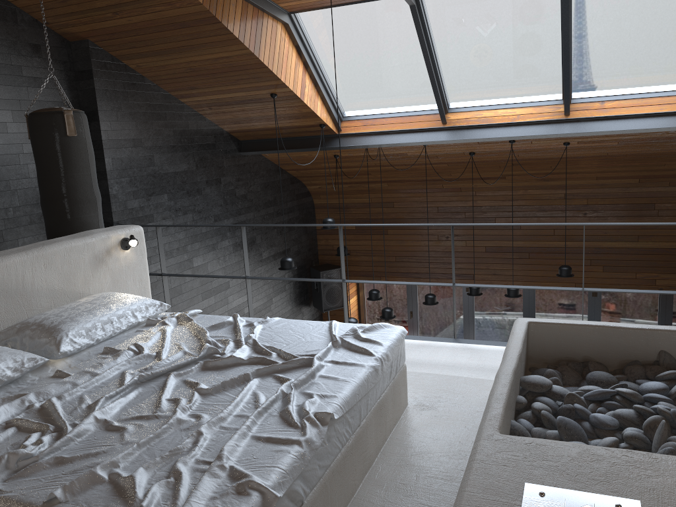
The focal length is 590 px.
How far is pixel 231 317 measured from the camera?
3.29m

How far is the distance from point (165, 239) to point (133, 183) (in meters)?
0.75

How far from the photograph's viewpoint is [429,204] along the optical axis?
916cm

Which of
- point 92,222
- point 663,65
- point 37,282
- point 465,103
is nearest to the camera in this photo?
point 37,282

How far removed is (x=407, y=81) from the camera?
653 centimetres

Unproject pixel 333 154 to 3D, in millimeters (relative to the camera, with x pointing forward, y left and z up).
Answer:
(7951, 58, 1333)

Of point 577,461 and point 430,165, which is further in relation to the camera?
point 430,165

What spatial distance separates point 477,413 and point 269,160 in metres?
6.13

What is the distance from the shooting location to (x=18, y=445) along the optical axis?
2027 millimetres

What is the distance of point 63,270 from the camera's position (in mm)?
3432

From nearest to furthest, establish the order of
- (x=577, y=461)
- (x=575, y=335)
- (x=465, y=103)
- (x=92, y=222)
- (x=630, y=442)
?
(x=577, y=461), (x=630, y=442), (x=575, y=335), (x=92, y=222), (x=465, y=103)

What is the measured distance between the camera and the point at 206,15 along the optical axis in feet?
15.6

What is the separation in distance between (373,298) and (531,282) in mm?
2710

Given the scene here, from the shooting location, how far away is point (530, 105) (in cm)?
637

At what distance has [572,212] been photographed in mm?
8410

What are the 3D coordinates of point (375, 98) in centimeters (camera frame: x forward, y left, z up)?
(686, -44, 181)

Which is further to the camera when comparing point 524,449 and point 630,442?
point 630,442

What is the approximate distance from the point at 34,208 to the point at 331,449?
4.02m

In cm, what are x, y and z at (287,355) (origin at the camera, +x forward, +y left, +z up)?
(268, 23, -47)

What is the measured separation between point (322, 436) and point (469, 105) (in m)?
5.36

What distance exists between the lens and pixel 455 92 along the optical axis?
6525 millimetres

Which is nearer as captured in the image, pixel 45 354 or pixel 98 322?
pixel 45 354

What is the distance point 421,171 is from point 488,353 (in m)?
4.58
